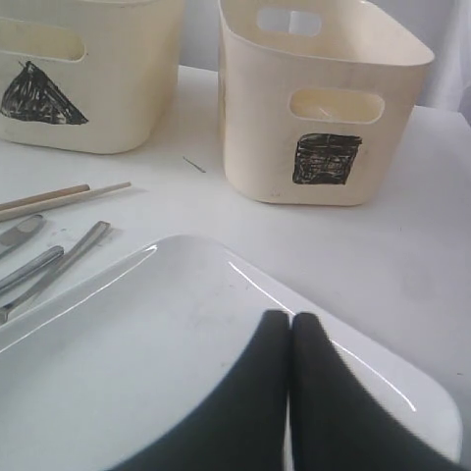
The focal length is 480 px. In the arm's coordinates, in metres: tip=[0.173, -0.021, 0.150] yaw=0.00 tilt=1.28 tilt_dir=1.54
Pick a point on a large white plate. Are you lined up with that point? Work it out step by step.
Large white plate: pixel (155, 335)
Going straight down, the gripper lands: below the image
Error right in the image ≈ -0.066 m
Error up in the image ≈ 0.118 m
Image right, in the arm's axes = (cos(yaw), sin(yaw)) = (cos(0.00), sin(0.00)) = (1.000, 0.000)
Image up, in the arm's axes = (-sin(yaw), cos(yaw)) = (0.000, 1.000)
Move = error right * image right + error up * image up = -0.066 * (1.000, 0.000) + 0.118 * (0.000, 1.000) = (-0.066, 0.118) m
New position = tip + move = (0.173, -0.021) + (-0.066, 0.118) = (0.107, 0.097) m
Length of the move = sqrt((-0.066)^2 + 0.118^2) = 0.135 m
Lined up (within 0.02 m)? 0.135 >= 0.02, so no
